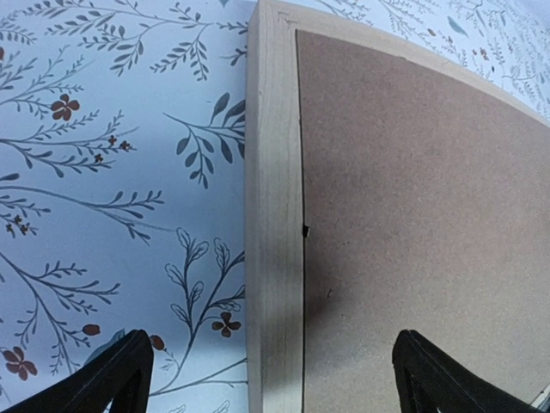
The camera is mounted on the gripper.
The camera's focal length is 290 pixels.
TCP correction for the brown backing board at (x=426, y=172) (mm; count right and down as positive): (+84, -39)
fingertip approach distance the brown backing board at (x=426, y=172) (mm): 76
